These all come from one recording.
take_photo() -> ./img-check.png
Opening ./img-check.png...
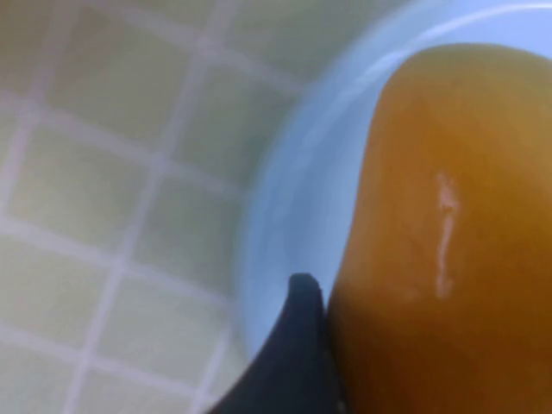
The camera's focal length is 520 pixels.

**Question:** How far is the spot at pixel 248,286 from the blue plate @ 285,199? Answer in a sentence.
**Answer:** A string stretched from the spot at pixel 248,286 to the blue plate @ 285,199 would measure 1.4 in.

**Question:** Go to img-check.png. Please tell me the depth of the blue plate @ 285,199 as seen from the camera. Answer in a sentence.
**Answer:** Looking through the camera, the blue plate @ 285,199 is about 7.7 in away.

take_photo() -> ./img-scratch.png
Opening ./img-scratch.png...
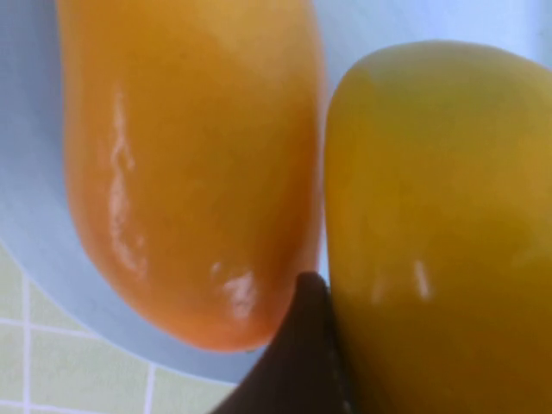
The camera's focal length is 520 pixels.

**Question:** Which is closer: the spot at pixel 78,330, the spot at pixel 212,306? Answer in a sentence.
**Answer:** Comparing the spot at pixel 78,330 and the spot at pixel 212,306, the smaller distance from the camera belongs to the spot at pixel 212,306.

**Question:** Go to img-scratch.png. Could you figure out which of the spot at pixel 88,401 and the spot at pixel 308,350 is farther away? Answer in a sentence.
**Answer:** Of the two, the spot at pixel 88,401 and the spot at pixel 308,350, the farther is the spot at pixel 88,401.

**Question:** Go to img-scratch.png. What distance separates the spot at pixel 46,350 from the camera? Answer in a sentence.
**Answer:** The distance from the camera to the spot at pixel 46,350 is 8.2 in.

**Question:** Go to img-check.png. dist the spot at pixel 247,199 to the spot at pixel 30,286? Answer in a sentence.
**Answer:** distance from the spot at pixel 247,199 to the spot at pixel 30,286 is roughly 3.6 in

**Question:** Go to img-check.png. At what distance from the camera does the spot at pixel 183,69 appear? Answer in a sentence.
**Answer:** From where the picture was taken, the spot at pixel 183,69 is about 7.4 in away.

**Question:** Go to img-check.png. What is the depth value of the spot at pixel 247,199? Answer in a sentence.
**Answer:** In camera coordinates, the spot at pixel 247,199 has a depth of 7.8 in.

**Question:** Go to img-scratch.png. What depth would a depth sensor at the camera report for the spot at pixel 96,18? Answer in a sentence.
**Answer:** The spot at pixel 96,18 lies at roughly 4.2 in from the camera.

